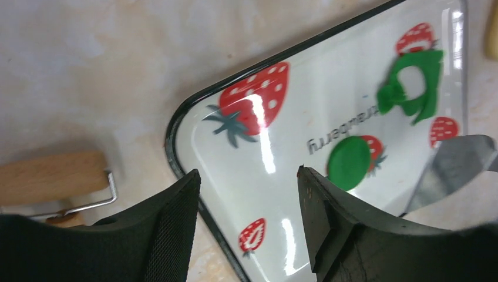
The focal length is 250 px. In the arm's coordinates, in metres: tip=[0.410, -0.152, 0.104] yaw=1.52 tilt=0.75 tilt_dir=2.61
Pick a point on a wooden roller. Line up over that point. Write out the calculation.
Wooden roller: pixel (57, 177)
Going straight down, the gripper lands at: (216, 145)
Gap right in the picture ≈ -0.110 m
Gap up in the picture ≈ -0.006 m
Picture right, in the arm's axes = (cos(yaw), sin(yaw)) = (cos(1.52), sin(1.52)) = (0.051, 0.999)
Picture up, in the arm's axes = (-sin(yaw), cos(yaw)) = (-0.999, 0.051)
Move = gap right × picture right + gap up × picture up = -0.110 × (0.051, 0.999) + (-0.006) × (-0.999, 0.051) = (0.000, -0.110) m
Target = tip + move = (0.410, -0.152) + (0.000, -0.110) = (0.410, -0.262) m
Length of the move = √(0.000² + (-0.110)²) = 0.110 m
Lined up before moving (within 0.02 m)? 0.110 ≥ 0.02, so no
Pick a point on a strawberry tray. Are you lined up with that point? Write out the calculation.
Strawberry tray: pixel (263, 123)
Going straight down, the gripper lands at: (216, 145)
Gap right in the picture ≈ 0.045 m
Gap up in the picture ≈ 0.016 m
Picture right, in the arm's axes = (cos(yaw), sin(yaw)) = (cos(1.52), sin(1.52)) = (0.051, 0.999)
Picture up, in the arm's axes = (-sin(yaw), cos(yaw)) = (-0.999, 0.051)
Move = gap right × picture right + gap up × picture up = 0.045 × (0.051, 0.999) + 0.016 × (-0.999, 0.051) = (-0.014, 0.046) m
Target = tip + move = (0.410, -0.152) + (-0.014, 0.046) = (0.396, -0.106) m
Length of the move = √((-0.014)² + 0.046²) = 0.048 m
Lined up (within 0.02 m)? 0.048 ≥ 0.02, so no
